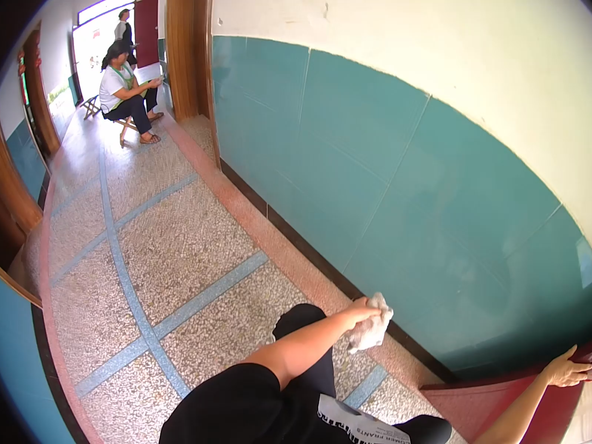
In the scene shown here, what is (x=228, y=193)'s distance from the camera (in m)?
1.296

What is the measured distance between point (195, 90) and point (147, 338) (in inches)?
76.24

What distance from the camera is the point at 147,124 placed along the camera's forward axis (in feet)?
4.735

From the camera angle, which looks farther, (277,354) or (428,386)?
(428,386)

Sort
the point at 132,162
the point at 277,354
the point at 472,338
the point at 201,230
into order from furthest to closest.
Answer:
the point at 132,162
the point at 201,230
the point at 472,338
the point at 277,354

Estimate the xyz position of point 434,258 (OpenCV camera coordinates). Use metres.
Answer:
(0.531, 0.137, 0.755)

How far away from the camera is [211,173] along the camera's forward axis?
138.9 cm

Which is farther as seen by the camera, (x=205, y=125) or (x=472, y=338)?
(x=205, y=125)

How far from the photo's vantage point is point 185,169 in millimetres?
1411

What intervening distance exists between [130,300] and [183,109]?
1.641m

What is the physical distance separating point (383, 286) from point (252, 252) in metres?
0.621

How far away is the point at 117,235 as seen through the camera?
106.0 centimetres

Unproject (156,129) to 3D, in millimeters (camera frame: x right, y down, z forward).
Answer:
(-1348, -877, 1740)

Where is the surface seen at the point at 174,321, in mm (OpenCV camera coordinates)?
(-550, 433, 839)

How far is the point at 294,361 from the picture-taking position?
346 mm

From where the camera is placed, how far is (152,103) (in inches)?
67.86

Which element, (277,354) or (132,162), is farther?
(132,162)

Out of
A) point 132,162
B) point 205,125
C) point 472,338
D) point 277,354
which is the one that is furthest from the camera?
point 205,125

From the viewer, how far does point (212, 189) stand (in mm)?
1304

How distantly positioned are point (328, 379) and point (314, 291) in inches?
21.74

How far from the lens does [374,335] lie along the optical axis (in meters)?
0.492

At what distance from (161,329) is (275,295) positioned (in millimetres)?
567

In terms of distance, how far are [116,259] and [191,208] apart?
0.557m
